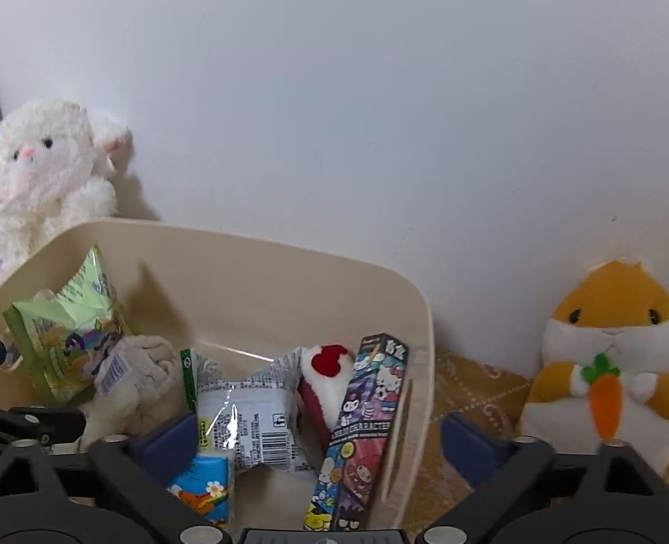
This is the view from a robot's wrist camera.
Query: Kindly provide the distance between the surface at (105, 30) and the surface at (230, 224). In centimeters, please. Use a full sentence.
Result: Taking depth into account, the surface at (105, 30) and the surface at (230, 224) are 21 cm apart.
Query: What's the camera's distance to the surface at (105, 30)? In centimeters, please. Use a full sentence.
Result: The z-distance from the camera to the surface at (105, 30) is 25 cm.
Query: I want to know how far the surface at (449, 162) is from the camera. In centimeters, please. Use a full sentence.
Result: Measured from the camera, the surface at (449, 162) is 28 cm away.
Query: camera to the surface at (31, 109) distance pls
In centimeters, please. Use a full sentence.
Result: The range from the camera to the surface at (31, 109) is 27 cm.
